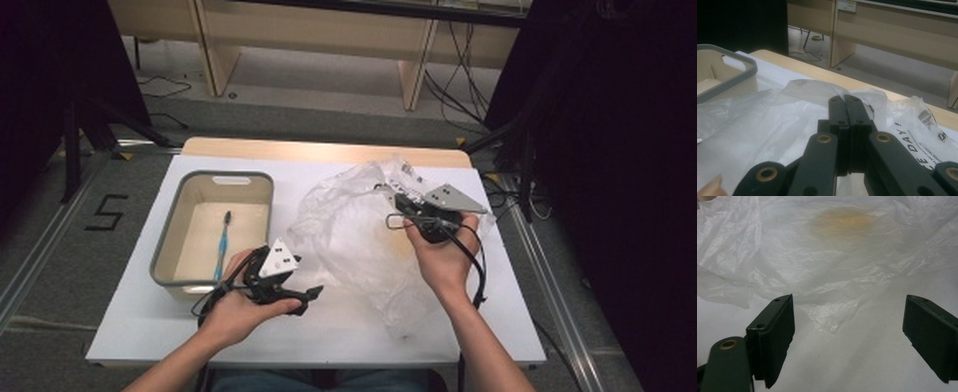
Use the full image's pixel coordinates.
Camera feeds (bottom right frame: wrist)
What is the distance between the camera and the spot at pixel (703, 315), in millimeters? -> 222
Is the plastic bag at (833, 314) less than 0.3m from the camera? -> yes
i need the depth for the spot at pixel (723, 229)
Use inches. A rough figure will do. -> 5
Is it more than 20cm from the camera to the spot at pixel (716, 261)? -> no
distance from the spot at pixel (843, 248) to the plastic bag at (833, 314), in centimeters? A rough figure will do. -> 12
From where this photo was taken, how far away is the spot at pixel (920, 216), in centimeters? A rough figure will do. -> 32
